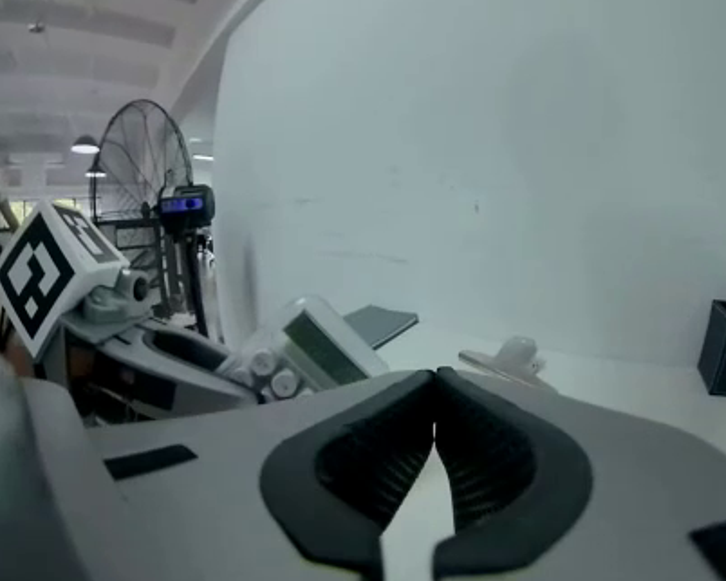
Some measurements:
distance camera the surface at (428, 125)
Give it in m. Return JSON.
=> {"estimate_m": 0.517}
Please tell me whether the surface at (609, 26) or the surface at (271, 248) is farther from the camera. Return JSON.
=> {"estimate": "surface at (271, 248)"}
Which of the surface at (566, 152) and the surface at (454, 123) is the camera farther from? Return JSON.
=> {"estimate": "surface at (454, 123)"}
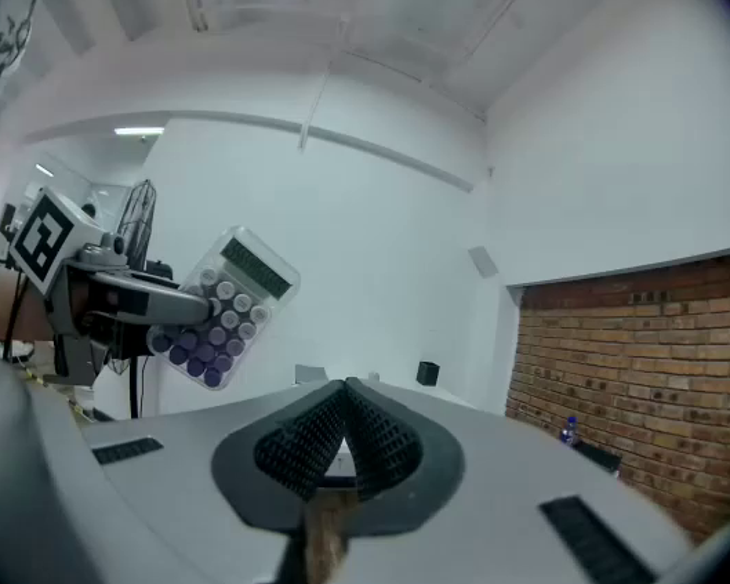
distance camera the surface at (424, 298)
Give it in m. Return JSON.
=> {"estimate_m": 1.357}
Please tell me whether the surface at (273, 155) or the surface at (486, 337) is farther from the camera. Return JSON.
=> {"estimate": "surface at (486, 337)"}
